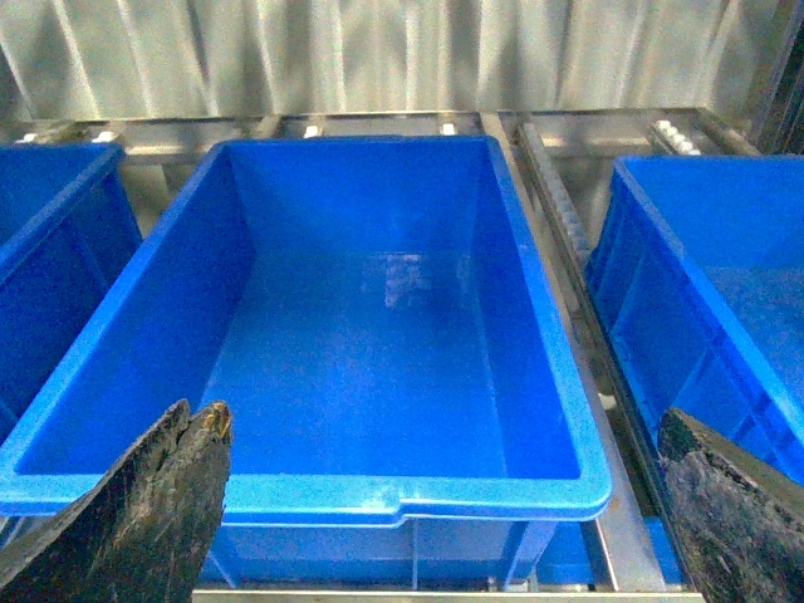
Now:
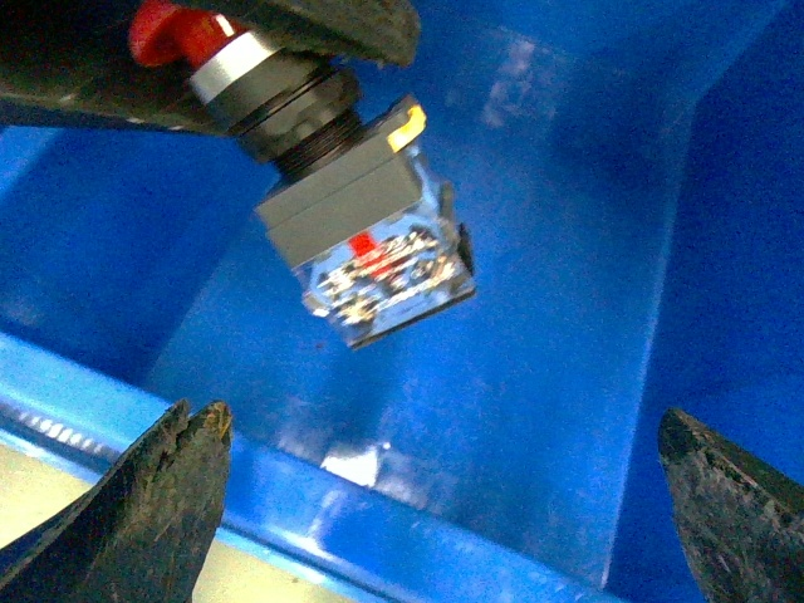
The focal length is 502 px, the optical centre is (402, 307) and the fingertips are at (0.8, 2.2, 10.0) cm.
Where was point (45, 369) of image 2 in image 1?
[74, 483]
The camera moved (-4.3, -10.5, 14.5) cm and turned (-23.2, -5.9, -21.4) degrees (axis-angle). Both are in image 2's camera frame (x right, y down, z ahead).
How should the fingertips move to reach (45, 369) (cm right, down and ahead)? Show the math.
Same point in image 1: (74, 483)
Lens distortion: small
Corrected for the turn = (74, 483) rotated by (23.2, 5.9, 21.4) degrees = (144, 161)
Parallax in y = 161 − 369 = -208 px
Pixels from centre = 161 − 307 = -146 px
Depth = (focal length × move down − pixels from centre × move ahead) / parallax = (502 × (-10.5) − (-146) × 14.5) / (-208) = (-5271 − (-2117)) / (-208) = -3154 / (-208) = 15.2 cm
Right of the camera ≈ -11.0 cm
Down from the camera ≈ 1.9 cm
Offset = (right, down, depth) − fingertips = (-11.0, 1.9, 15.2) − (0.8, 2.2, 10.0) = (-11.8, -0.3, 5.2) cm
Would closing now pinch that exact spot? no
